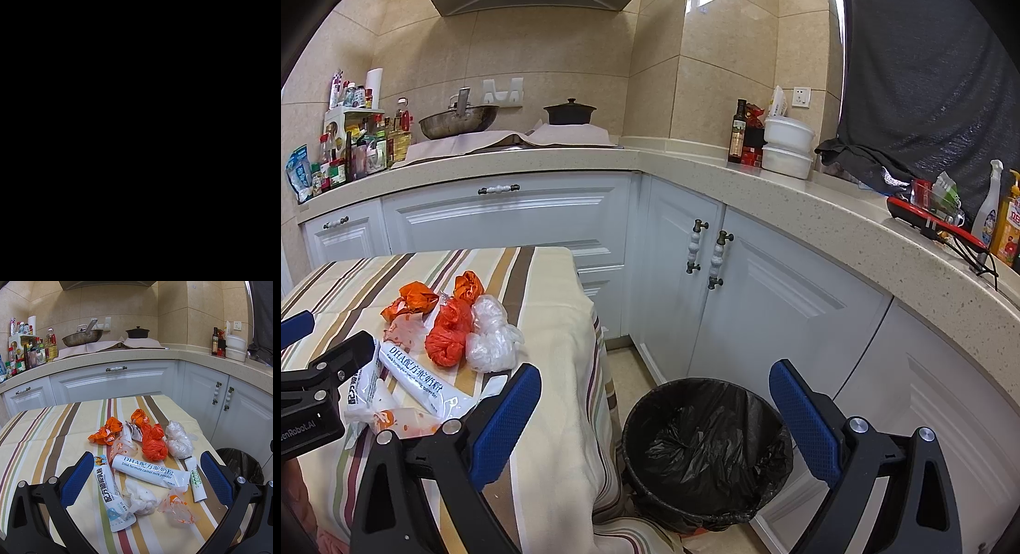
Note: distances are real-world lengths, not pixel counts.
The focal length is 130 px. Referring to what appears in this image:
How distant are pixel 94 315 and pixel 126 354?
723mm

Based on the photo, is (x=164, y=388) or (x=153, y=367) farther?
(x=164, y=388)

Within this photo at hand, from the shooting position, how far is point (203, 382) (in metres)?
0.617

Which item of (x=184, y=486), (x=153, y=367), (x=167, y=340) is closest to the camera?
(x=184, y=486)

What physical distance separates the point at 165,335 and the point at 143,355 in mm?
588

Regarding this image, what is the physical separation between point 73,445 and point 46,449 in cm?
8.2

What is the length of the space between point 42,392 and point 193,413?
0.925 metres

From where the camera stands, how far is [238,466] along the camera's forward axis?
1.363 feet

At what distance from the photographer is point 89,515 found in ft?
0.480

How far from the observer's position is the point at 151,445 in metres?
0.228

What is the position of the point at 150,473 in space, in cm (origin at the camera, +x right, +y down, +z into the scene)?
(2.1, 9.0, 19.4)

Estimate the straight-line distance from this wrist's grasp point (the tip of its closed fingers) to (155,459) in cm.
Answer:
11.0

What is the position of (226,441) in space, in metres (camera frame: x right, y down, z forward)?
(0.449, 0.124, 0.533)

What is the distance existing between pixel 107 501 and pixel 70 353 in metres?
0.815

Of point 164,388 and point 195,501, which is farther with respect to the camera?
point 164,388

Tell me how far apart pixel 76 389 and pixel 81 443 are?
0.486m

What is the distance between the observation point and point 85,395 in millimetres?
702

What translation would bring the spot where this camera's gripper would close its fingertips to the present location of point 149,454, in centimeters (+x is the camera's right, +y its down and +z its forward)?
(1.1, 3.3, 9.5)

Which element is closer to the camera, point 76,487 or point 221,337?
point 76,487

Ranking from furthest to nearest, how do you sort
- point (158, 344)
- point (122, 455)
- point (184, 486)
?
point (158, 344), point (122, 455), point (184, 486)

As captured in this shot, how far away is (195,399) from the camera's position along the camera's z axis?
718mm

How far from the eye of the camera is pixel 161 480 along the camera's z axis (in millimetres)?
189

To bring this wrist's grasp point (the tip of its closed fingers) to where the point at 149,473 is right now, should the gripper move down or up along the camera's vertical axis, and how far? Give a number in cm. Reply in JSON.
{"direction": "down", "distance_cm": 5.6}

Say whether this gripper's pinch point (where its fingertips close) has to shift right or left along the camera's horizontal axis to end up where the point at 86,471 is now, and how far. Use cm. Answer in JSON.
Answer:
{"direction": "left", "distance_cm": 5.3}

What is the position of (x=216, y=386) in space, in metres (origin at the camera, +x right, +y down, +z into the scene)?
(0.364, -0.144, 0.503)

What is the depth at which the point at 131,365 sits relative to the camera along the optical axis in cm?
69.8

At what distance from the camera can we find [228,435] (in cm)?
51.3
